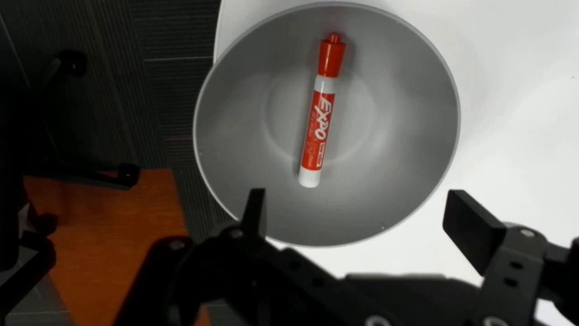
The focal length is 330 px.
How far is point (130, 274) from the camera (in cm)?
131.4
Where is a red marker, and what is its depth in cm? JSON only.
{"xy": [319, 122], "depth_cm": 25.2}
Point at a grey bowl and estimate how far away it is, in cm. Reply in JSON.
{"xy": [398, 145], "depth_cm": 26.3}
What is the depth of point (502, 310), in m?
0.073
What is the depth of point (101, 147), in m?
1.070
